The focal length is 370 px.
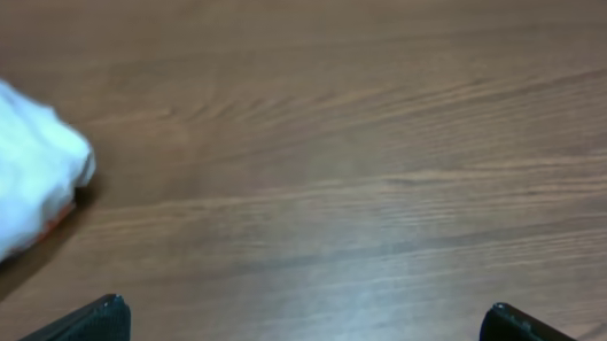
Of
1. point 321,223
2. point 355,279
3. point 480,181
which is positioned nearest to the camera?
point 355,279

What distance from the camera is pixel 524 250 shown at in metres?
0.324

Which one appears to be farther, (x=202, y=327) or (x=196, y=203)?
(x=196, y=203)

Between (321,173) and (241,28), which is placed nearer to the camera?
(321,173)

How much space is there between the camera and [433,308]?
0.295 metres

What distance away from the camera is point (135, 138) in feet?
1.283

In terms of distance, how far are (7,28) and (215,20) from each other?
0.879 feet

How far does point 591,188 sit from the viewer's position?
36.2 centimetres

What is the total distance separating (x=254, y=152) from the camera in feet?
1.257

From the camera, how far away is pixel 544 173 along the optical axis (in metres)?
0.372

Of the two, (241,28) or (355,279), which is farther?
(241,28)

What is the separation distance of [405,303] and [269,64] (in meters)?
0.312

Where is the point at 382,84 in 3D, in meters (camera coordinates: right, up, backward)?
(0.093, 0.101, -0.442)

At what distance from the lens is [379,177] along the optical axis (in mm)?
367

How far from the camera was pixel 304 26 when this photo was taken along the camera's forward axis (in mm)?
503

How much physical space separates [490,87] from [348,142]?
196 millimetres

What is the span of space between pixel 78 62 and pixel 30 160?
0.750 ft

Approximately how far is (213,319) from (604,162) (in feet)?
1.358

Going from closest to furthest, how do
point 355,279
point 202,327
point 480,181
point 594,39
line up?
point 202,327, point 355,279, point 480,181, point 594,39

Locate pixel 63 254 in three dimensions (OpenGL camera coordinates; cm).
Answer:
(-20.6, -7.2, -31.8)

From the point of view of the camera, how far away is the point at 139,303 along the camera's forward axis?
29.5cm

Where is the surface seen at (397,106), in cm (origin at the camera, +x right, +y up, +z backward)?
(10.6, 7.2, -42.2)

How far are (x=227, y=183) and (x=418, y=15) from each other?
0.362 m
